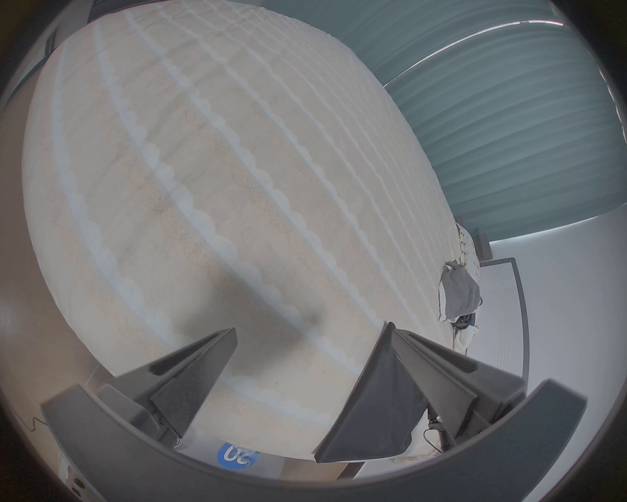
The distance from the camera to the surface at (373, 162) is 322 millimeters.
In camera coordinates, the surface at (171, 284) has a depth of 100 millimeters.
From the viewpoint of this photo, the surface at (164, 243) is 101 millimeters away.
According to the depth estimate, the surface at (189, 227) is 115 millimeters from the camera.
